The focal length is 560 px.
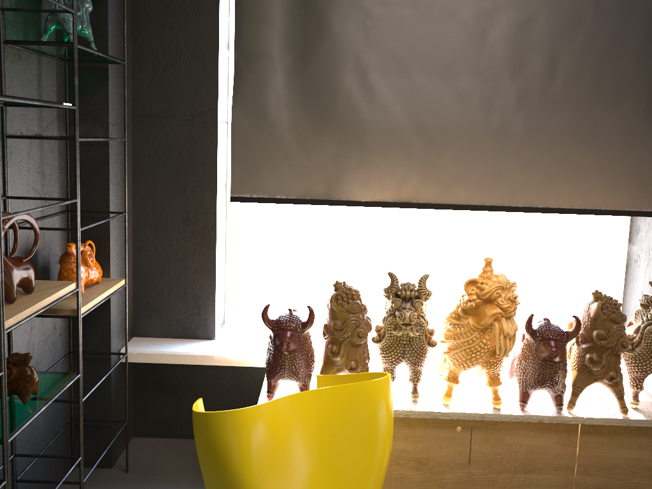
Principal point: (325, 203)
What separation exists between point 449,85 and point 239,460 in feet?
6.63

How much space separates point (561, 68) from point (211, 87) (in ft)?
5.77

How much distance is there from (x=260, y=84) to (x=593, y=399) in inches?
84.3

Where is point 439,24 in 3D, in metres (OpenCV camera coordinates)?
(0.56, -0.89, 2.80)

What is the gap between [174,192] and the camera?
9.51ft

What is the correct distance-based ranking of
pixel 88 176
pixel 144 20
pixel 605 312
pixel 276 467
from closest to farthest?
pixel 276 467 < pixel 605 312 < pixel 88 176 < pixel 144 20

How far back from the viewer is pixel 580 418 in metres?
2.34

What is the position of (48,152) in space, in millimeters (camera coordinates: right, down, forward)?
(-1178, -217, 2386)

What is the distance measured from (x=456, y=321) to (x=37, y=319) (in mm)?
1739

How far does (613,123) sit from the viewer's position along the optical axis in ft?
9.30

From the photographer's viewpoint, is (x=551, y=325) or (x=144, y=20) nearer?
(x=551, y=325)

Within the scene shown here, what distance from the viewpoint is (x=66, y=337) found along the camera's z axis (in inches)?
103

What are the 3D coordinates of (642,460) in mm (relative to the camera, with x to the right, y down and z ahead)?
(1346, 1092, 2398)

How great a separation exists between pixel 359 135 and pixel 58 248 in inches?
58.9

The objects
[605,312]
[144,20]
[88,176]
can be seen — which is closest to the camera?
[605,312]

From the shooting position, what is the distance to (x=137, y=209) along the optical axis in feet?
9.55

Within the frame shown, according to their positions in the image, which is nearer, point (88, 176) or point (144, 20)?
point (88, 176)

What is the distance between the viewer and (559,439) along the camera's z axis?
2.39 meters

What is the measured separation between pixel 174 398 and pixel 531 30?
2.66 m

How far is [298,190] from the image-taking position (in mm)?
2898

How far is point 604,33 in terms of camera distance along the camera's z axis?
2.80 metres

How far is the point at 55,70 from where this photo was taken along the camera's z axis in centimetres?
243
